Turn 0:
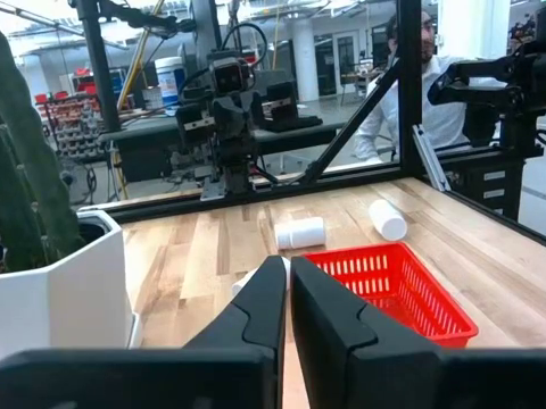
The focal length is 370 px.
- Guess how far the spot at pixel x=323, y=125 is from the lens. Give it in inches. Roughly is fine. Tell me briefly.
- Estimated at 43 inches.
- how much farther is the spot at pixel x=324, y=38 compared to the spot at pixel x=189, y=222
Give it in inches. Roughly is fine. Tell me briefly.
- Close to 106 inches.
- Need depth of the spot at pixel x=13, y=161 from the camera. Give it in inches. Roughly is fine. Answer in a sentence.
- The depth is 11 inches.
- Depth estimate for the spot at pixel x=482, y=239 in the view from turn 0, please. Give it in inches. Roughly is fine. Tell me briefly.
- Around 20 inches.
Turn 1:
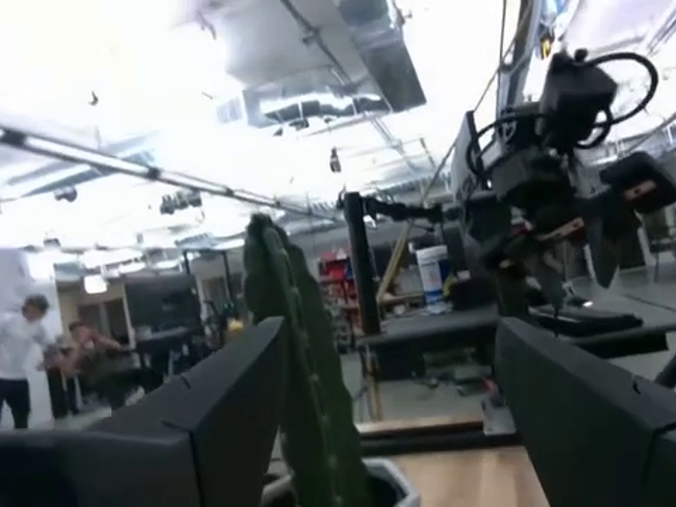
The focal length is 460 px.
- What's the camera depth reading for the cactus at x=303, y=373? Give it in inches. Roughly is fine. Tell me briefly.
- Maybe 13 inches.
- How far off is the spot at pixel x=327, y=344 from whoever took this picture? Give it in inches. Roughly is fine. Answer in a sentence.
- That's 15 inches.
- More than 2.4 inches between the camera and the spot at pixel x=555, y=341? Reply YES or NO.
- YES
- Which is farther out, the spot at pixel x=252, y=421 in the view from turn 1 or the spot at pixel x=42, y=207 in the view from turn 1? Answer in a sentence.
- I'd go with the spot at pixel x=42, y=207 in the view from turn 1.
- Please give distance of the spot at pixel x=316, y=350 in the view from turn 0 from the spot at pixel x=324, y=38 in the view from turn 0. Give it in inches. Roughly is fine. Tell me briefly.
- 146 inches
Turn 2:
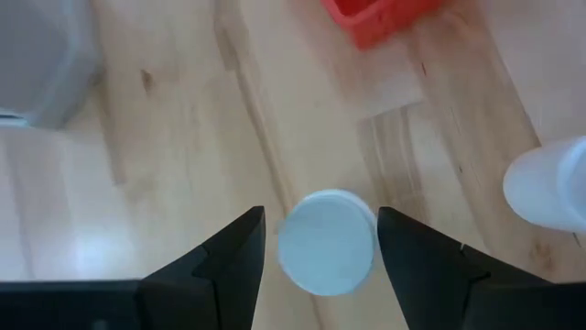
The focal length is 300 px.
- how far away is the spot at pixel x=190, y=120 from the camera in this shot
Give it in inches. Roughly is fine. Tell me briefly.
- Around 9 inches.
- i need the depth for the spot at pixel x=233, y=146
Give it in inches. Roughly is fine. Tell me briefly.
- Roughly 9 inches.
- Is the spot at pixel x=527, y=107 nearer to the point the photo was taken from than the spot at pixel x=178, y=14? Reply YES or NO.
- YES
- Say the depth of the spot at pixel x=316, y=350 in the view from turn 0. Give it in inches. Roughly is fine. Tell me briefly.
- Depth: 3 inches.
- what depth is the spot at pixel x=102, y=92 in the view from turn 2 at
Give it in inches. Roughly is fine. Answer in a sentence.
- The depth is 9 inches.
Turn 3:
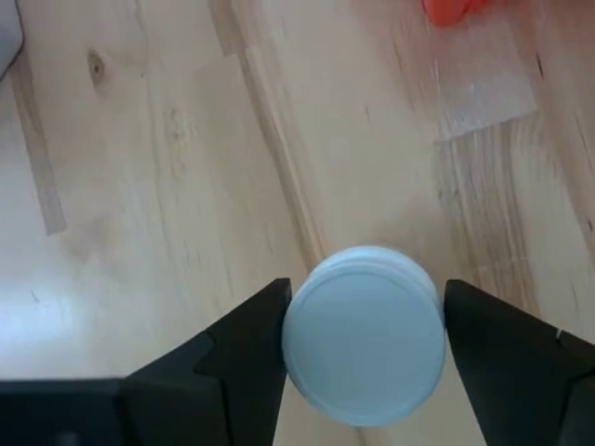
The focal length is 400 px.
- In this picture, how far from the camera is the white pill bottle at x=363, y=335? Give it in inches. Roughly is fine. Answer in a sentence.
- It's roughly 3 inches from the lens.
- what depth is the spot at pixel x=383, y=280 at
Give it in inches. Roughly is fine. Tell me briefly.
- Somewhere near 3 inches.
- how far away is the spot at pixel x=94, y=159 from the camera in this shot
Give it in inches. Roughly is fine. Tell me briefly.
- Somewhere near 8 inches.
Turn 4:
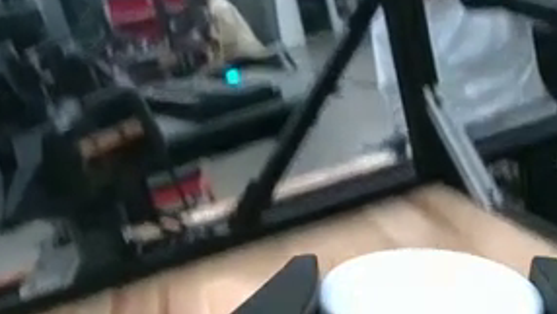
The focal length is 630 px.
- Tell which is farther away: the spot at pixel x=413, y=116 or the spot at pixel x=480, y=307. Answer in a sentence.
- The spot at pixel x=413, y=116 is the farther one.
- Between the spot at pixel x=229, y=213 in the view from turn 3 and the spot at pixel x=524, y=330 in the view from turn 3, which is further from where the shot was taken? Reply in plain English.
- Looks like the spot at pixel x=229, y=213 in the view from turn 3.
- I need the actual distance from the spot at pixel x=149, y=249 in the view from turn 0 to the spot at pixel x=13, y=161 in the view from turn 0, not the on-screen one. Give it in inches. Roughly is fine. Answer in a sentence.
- It's about 15 inches.
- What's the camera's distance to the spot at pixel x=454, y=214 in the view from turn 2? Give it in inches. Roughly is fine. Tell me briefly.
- 7 inches from the camera.
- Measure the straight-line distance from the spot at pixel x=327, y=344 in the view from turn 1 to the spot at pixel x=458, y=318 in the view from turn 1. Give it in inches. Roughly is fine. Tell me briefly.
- Around 37 inches.
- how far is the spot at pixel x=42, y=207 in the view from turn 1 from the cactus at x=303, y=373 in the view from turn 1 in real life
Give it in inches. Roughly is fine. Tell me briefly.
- Somewhere around 153 inches.
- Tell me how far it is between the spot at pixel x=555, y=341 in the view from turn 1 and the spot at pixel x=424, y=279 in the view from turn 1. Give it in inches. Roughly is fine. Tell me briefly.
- roughly 59 inches
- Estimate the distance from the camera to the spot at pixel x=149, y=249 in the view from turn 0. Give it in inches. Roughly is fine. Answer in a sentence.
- That's 25 inches.
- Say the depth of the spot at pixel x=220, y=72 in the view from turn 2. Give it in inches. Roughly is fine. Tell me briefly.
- 9 inches, roughly.
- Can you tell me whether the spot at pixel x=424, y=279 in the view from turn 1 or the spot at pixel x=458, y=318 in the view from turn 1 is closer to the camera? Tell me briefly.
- The spot at pixel x=458, y=318 in the view from turn 1.
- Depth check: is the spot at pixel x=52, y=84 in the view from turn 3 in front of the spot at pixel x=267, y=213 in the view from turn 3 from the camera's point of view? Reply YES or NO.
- NO
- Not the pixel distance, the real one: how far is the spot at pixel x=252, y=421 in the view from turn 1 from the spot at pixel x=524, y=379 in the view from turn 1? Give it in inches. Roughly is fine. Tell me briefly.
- Around 2 inches.
